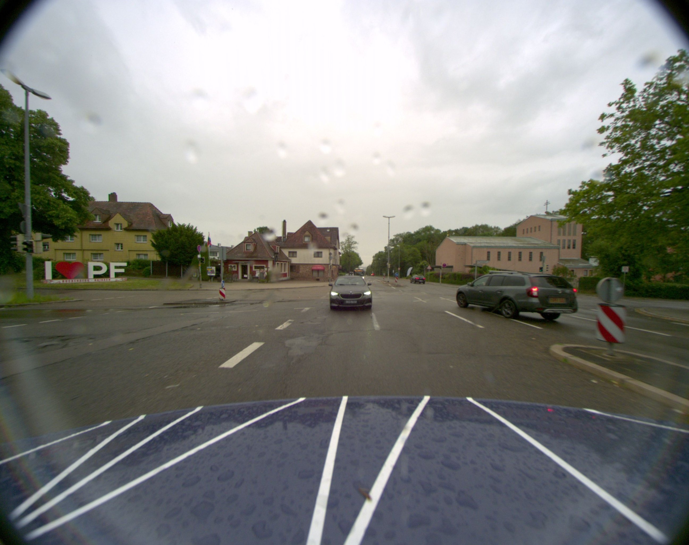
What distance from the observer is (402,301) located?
530 inches

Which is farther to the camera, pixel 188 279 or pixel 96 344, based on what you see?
pixel 188 279

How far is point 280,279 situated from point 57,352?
107ft

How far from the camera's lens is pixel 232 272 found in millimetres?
29648

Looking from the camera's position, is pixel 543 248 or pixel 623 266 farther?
pixel 543 248

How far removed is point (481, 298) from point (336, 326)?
18.8 feet

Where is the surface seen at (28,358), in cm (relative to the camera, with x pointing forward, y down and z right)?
(488, 167, -640)

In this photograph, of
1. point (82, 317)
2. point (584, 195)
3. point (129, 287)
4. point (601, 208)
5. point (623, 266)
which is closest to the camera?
point (82, 317)

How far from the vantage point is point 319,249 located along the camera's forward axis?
43.5 metres

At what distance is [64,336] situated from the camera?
655 centimetres

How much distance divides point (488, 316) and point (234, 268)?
33.5 metres

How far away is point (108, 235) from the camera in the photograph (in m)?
34.1

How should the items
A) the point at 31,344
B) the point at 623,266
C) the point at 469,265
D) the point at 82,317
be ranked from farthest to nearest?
the point at 469,265 → the point at 623,266 → the point at 82,317 → the point at 31,344

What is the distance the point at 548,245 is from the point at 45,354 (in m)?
76.7

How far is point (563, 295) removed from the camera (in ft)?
23.6

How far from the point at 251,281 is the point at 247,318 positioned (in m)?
25.0

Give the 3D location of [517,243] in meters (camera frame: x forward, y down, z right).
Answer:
(59.30, -7.88, 42.13)

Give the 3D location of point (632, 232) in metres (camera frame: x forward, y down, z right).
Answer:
(11.75, -2.05, 13.92)

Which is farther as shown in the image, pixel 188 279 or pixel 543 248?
pixel 543 248

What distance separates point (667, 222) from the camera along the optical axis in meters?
11.2

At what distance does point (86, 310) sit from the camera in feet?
35.2

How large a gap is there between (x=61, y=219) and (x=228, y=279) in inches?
565

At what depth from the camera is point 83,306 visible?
463 inches
